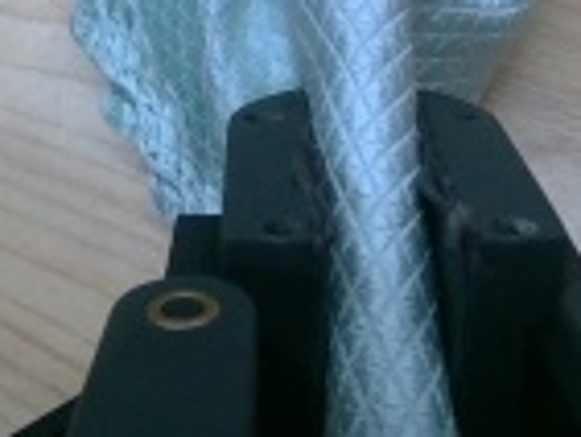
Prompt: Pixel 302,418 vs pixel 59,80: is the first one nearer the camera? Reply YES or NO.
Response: YES

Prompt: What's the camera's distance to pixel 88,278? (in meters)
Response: The scene depth at pixel 88,278 is 0.127 meters.

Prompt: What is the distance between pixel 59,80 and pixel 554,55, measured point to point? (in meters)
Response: The estimated distance from pixel 554,55 to pixel 59,80 is 0.074 meters.

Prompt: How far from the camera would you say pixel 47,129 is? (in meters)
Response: The camera sees pixel 47,129 at a depth of 0.135 meters.

